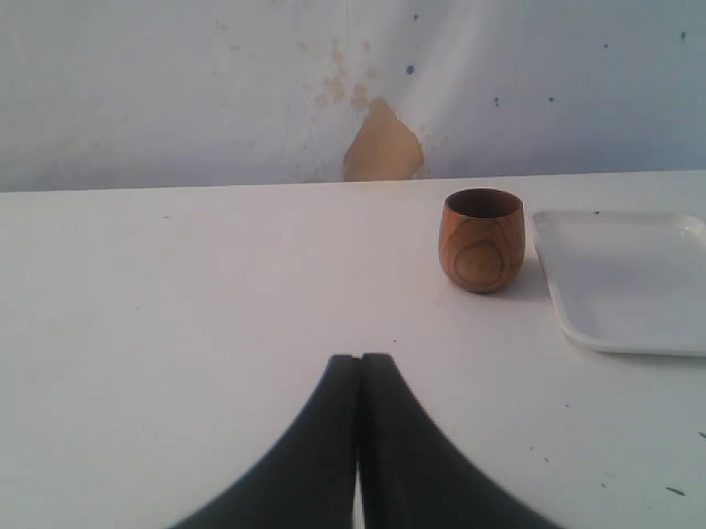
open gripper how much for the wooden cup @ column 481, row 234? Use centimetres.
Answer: That'd be about 7.1 cm.
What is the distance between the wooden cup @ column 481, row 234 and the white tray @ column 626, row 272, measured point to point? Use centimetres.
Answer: They're about 15.2 cm apart.
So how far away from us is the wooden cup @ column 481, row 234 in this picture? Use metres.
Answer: Maybe 0.451 m.
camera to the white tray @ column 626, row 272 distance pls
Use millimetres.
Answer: 496 mm.
